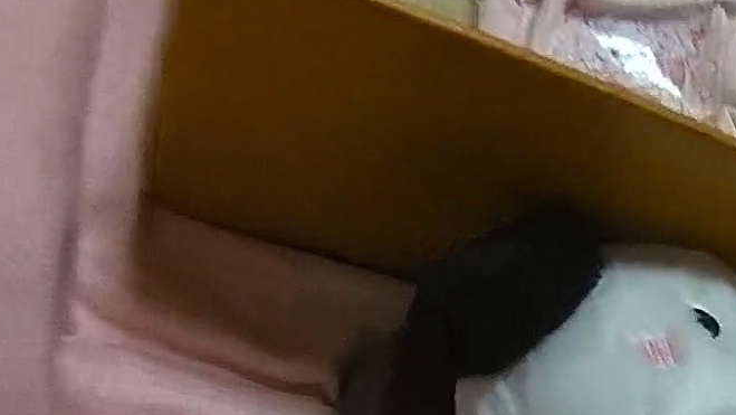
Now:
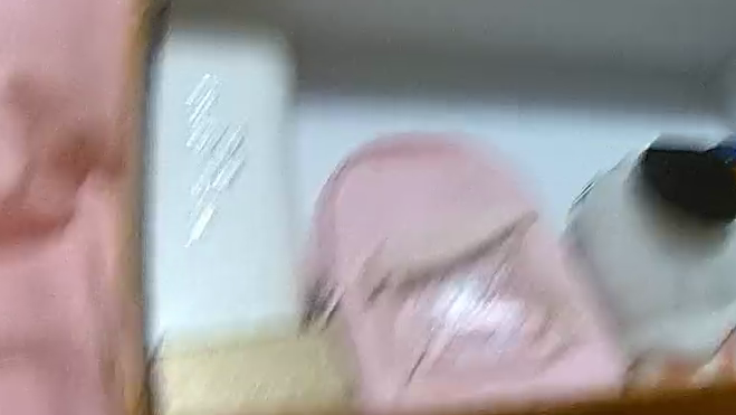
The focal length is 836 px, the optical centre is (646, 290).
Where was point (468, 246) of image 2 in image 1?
[654, 2]
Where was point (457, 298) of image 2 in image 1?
[625, 44]
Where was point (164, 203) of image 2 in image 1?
out of view
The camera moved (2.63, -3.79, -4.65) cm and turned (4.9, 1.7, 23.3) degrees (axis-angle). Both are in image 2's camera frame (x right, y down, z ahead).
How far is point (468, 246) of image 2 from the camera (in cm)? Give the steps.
Match in image 1: (654, 2)
Lens distortion: too large to triangulate
Estimated depth: about 26.3 cm
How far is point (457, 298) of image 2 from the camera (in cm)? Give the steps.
Match in image 1: (625, 44)
Lens distortion: small
Corrected for the turn = (625, 44) rotated by (-4.9, -1.7, -23.3) degrees = (522, 150)
Disparity in y = 150 - 298 = -148 px
Pixels from centre = 150 - 290 = -140 px
Depth = (focal length * move down - pixels from centre * move ahead) / disparity = (836 * (-3.79) - (-140) * (-4.65)) / (-148) = (-3168.44 - 651) / (-148) = -3819.44 / (-148) = 25.8 cm
